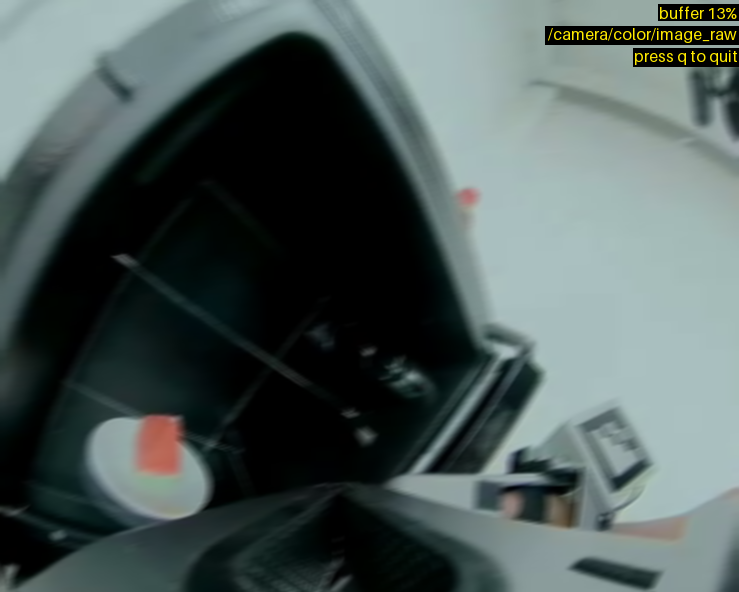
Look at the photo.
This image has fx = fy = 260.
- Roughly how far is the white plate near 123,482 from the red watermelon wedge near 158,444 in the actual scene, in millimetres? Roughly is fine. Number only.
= 60
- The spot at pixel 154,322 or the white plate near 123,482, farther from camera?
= spot at pixel 154,322
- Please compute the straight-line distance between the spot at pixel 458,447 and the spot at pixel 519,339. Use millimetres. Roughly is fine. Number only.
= 145
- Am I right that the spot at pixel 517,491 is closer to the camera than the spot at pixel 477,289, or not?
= yep
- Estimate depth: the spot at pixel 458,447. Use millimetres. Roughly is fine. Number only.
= 259
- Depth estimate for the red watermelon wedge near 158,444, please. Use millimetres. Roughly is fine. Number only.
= 212
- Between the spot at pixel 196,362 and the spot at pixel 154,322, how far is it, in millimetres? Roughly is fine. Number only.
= 95
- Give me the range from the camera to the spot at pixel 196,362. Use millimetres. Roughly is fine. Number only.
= 359
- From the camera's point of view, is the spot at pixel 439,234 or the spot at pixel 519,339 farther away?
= spot at pixel 519,339
